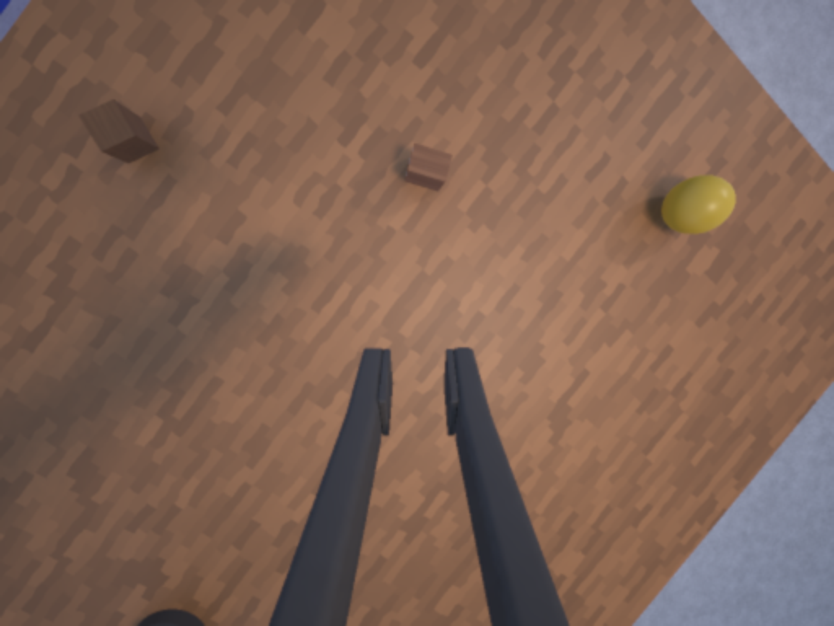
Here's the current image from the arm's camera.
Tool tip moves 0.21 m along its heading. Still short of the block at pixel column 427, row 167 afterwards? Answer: Yes
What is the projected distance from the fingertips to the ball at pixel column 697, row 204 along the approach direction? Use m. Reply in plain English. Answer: Depth-wise, along the approach, the ball at pixel column 697, row 204 lies in front of the fingers by 0.274 m.
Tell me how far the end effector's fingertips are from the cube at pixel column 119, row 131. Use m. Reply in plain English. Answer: The gap between the jaw tips and the cube at pixel column 119, row 131 is about 0.386 m.
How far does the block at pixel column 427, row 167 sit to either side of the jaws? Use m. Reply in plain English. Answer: Lining my fingers up with the block at pixel column 427, row 167 takes a sideways move of 0.010 m to the right.
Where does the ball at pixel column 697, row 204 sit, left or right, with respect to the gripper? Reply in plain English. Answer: To line up with the ball at pixel column 697, row 204, the gripper must shift right.
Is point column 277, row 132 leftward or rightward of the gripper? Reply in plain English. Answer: To line up with point column 277, row 132, the gripper must shift left.
